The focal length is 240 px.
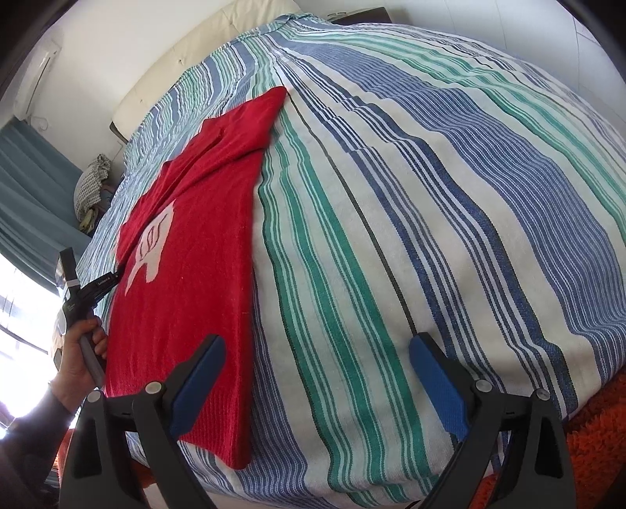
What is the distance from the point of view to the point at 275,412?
107mm

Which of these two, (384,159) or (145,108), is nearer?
(384,159)

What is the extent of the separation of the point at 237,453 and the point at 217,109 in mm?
600

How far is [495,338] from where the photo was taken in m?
0.07

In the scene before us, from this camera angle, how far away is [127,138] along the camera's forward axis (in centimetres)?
130.0

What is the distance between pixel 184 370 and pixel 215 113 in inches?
21.05

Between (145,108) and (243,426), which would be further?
(145,108)

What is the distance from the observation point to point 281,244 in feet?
0.48

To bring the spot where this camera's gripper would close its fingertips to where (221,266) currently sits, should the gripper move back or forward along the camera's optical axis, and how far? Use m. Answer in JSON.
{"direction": "forward", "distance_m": 0.027}

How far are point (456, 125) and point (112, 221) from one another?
105.2 cm

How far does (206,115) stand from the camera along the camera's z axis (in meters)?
0.49

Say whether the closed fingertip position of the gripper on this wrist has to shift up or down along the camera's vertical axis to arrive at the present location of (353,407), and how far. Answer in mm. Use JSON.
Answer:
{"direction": "down", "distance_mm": 25}

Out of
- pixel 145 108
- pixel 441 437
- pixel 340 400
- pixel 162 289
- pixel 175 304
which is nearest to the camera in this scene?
pixel 441 437

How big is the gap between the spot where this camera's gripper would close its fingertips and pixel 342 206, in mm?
74

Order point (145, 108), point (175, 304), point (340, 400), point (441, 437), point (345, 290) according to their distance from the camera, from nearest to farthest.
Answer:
point (441, 437) < point (340, 400) < point (345, 290) < point (175, 304) < point (145, 108)

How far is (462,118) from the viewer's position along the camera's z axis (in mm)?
122

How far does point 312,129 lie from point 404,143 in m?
0.10

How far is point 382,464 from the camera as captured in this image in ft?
0.24

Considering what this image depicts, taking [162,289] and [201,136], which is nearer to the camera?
[162,289]

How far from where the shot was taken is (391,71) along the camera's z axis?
18.4 centimetres

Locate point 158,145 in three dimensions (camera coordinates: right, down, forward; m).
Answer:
(-0.819, -0.639, 0.933)

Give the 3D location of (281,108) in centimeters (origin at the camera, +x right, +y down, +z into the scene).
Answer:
(-4.5, -20.6, 25.9)

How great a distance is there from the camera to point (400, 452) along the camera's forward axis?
0.244 feet

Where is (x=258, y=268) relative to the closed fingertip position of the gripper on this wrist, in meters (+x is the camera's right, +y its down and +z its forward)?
(-0.037, -0.037, 0.018)

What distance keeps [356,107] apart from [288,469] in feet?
0.89

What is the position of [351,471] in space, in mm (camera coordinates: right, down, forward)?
(16, 92, 79)
